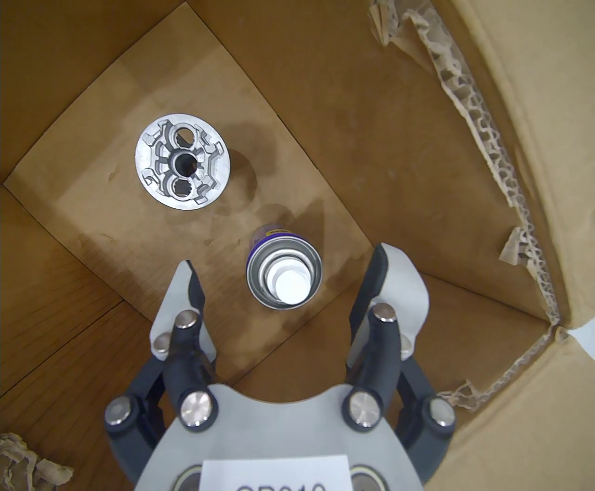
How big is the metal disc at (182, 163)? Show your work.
Real size ≈ 6.1 cm
Edge pixels: (182, 114), (182, 209)
Size in the image = 209 − 114 = 95 px
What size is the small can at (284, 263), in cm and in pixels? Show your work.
Real size ≈ 4.5 cm
Edge pixels: (266, 306), (297, 235)
Size in the image = √((297 − 266)² + (306 − 235)²) = 77 px
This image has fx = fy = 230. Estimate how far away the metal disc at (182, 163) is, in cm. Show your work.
Distance = focal length × real size ÷ size in the image = 230 × 6.1 ÷ 95 = 14.8 cm
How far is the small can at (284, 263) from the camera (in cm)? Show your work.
Distance = focal length × real size ÷ size in the image = 230 × 4.5 ÷ 77 = 13.4 cm
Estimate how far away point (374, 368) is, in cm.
6.7
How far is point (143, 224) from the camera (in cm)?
19.8
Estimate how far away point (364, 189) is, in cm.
16.5
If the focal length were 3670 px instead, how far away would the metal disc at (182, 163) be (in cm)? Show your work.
Distance = focal length × real size ÷ size in the image = 3670 × 6.1 ÷ 95 = 235.7 cm
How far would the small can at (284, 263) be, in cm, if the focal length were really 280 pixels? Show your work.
Distance = focal length × real size ÷ size in the image = 280 × 4.5 ÷ 77 = 16.4 cm
